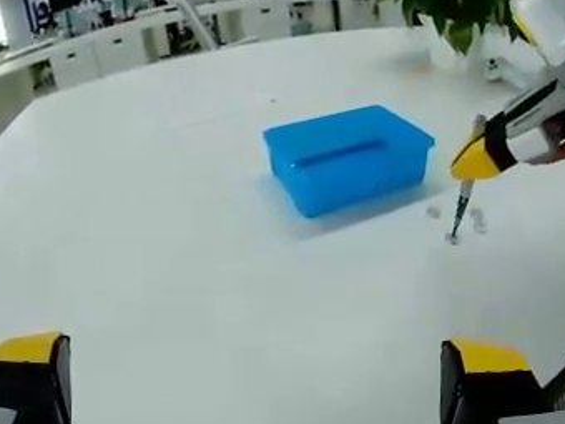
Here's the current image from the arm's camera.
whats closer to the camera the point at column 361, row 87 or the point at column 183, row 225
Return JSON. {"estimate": "point at column 183, row 225"}
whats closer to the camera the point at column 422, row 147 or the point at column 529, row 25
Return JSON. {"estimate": "point at column 529, row 25"}
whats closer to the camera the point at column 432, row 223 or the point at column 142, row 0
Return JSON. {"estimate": "point at column 432, row 223"}
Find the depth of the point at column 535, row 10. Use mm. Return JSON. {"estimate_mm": 149}
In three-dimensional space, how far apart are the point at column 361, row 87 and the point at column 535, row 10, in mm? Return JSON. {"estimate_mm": 512}
